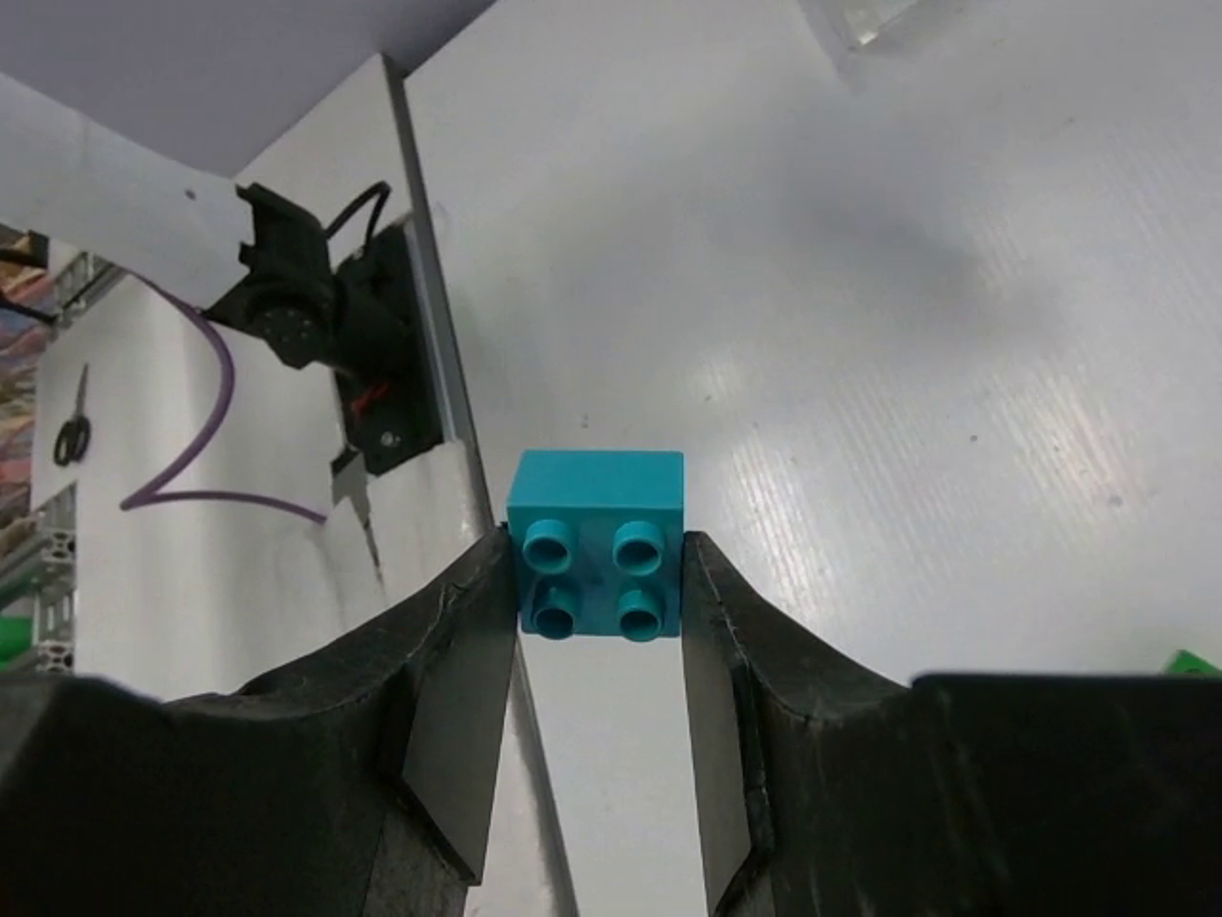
Width of the glossy plastic teal brick at column 596, row 516 please. Use a full sentence. -> Side to side, the width of the glossy plastic teal brick at column 596, row 516 is about 29 mm.
